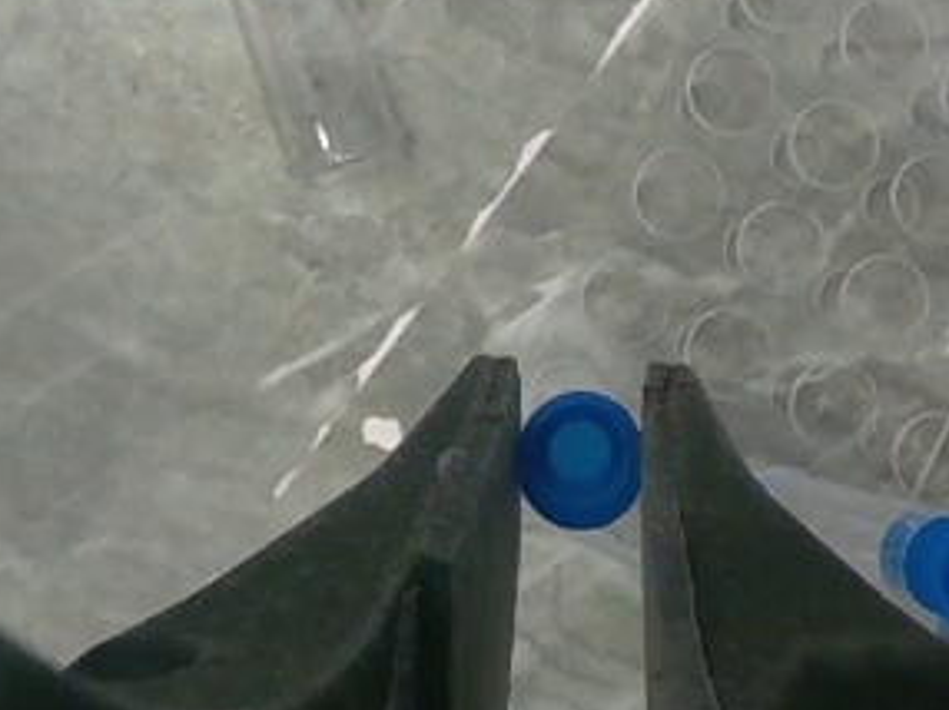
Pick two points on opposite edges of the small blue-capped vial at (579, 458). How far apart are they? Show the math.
True size ≈ 1.3 cm
Edges: (579, 389), (579, 529)
Apparent size = 529 − 389 = 140 px
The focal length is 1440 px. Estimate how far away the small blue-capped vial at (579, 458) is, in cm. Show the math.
Depth = focal length × true size / apparent size = 1440 × 1.3 / 140 = 13.4 cm
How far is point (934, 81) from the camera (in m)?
0.270
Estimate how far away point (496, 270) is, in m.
0.259
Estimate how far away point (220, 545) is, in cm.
25.1
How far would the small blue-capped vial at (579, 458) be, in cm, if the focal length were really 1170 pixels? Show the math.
Depth = focal length × true size / apparent size = 1170 × 1.3 / 140 = 10.9 cm
